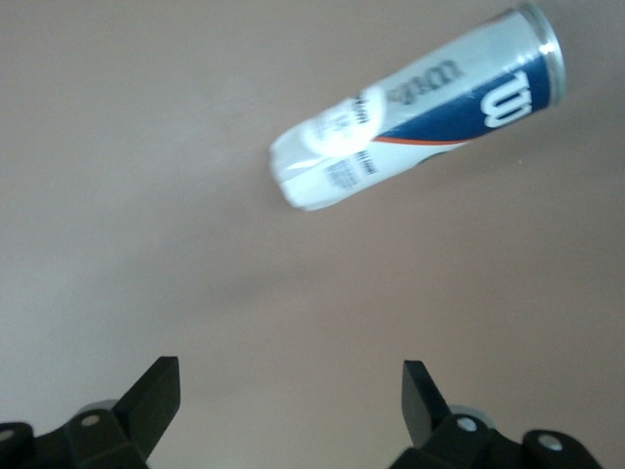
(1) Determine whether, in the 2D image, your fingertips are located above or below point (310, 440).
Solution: above
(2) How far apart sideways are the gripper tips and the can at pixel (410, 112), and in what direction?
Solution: 7.9 centimeters to the right
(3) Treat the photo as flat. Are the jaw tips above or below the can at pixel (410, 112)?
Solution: below
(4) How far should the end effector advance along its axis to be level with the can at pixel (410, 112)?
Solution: ~12.2 centimeters
